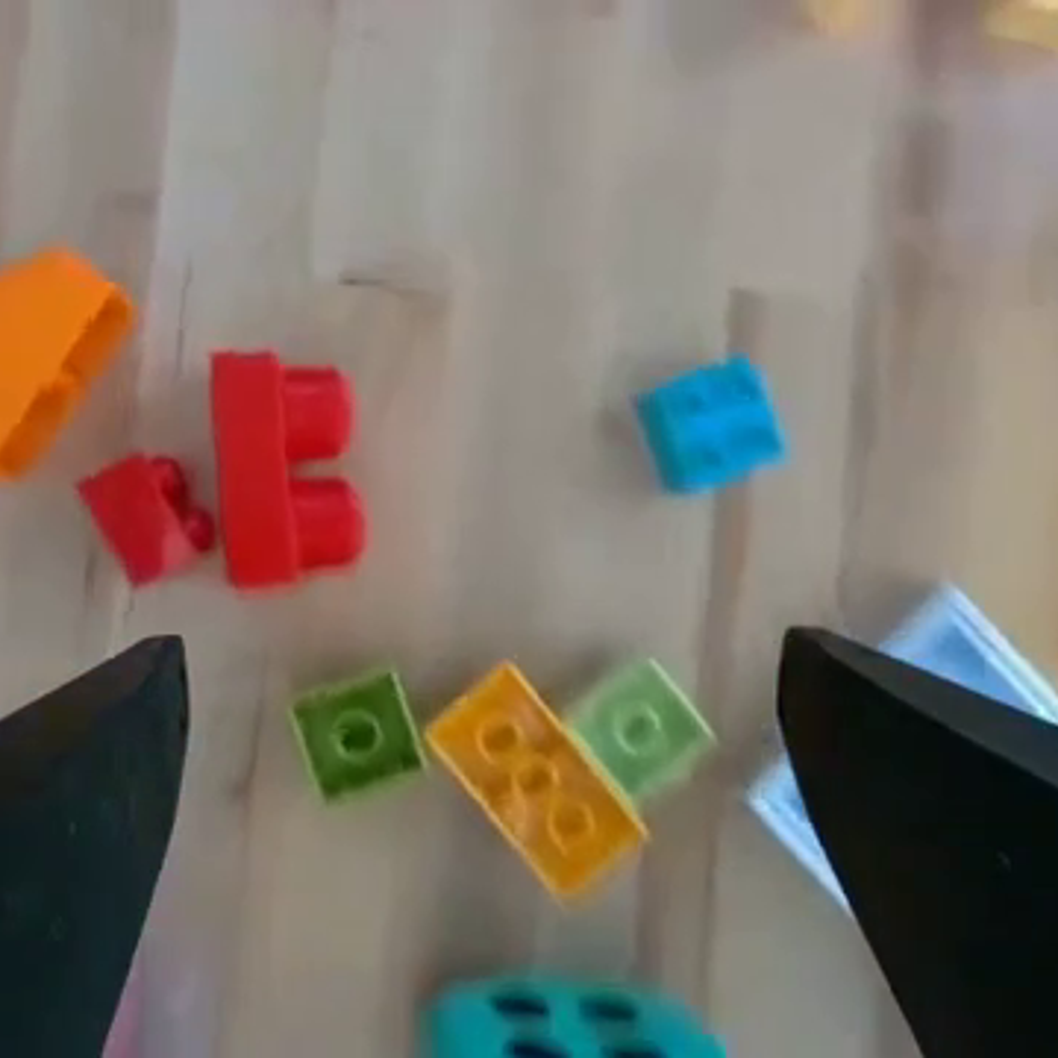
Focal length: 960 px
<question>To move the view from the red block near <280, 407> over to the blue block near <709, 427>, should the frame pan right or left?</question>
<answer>right</answer>
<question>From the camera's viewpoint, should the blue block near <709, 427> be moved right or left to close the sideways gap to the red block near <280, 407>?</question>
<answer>left</answer>
